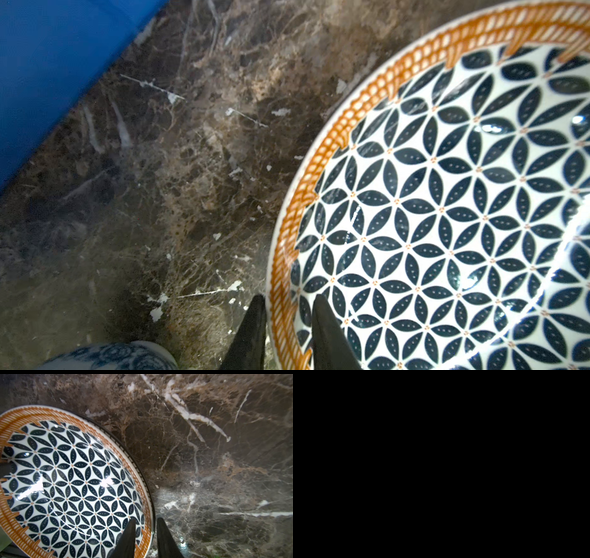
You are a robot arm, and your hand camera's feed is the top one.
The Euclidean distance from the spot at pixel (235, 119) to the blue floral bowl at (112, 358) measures 12.8 cm.
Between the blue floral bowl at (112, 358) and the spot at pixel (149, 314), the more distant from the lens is the spot at pixel (149, 314).
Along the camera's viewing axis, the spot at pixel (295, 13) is 11.2 cm out.
